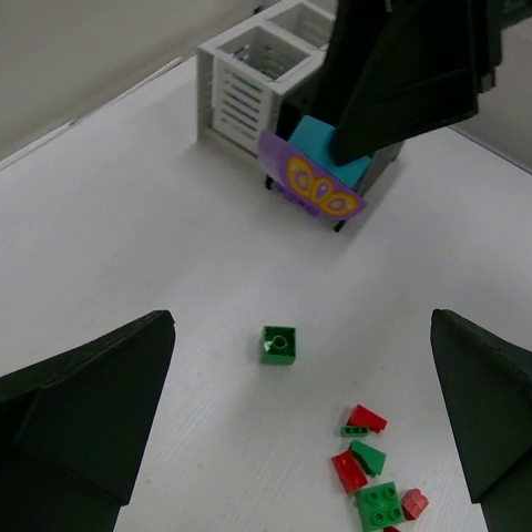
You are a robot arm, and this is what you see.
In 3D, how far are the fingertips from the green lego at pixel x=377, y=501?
roughly 27.5 cm
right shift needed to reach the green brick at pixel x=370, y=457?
Yes.
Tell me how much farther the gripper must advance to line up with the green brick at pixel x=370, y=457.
Approx. 3.1 cm.
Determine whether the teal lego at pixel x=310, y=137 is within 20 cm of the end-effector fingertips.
Yes.
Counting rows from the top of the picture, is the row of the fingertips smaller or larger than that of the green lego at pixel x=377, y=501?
Smaller.
